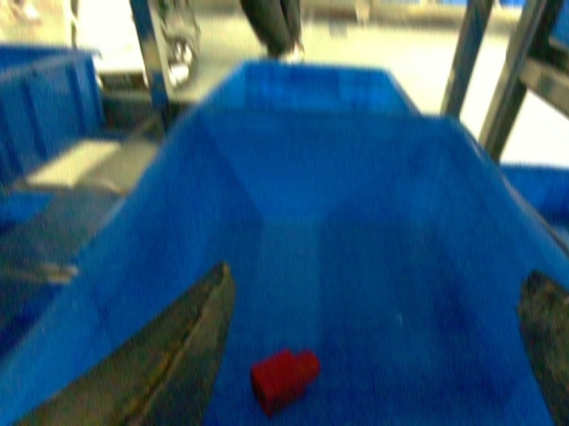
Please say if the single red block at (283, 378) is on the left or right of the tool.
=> left
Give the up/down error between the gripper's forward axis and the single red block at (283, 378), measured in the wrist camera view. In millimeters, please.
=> down by 230 mm
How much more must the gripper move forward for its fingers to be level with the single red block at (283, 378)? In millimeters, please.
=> 135 mm
